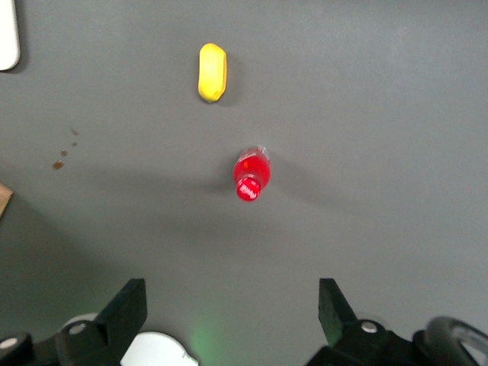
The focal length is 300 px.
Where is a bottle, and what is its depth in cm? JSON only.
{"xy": [252, 169], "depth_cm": 37.2}
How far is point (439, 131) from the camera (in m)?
0.48
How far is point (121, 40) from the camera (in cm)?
46.7
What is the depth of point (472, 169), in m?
0.50
